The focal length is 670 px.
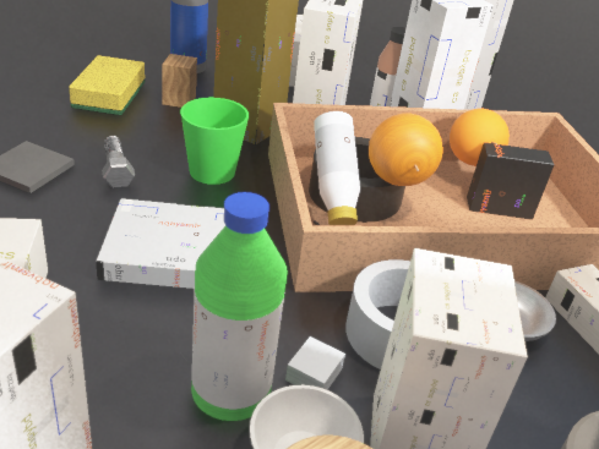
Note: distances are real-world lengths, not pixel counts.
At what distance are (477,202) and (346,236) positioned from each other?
24.2cm

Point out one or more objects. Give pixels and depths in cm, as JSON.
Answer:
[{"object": "bottle", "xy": [189, 9], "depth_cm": 97.4}, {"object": "box", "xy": [446, 372], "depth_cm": 42.1}, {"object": "cup", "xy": [213, 144], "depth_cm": 75.7}]

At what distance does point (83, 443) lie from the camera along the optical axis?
40.5 centimetres

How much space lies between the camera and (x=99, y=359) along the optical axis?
0.569 metres

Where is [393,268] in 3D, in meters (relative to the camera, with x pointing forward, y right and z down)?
(0.635, 0.089, 0.041)

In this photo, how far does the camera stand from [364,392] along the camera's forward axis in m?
0.575

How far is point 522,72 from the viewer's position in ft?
3.906

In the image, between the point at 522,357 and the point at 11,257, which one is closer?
the point at 522,357

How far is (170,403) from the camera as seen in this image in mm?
542

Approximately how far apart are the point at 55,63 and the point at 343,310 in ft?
2.110

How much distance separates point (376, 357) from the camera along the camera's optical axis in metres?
0.592

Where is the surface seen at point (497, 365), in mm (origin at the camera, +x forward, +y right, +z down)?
(411, 120, 85)

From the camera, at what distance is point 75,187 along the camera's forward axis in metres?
0.762

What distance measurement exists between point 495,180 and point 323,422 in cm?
38.6

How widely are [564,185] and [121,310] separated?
0.572 meters

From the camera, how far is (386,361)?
20.59 inches
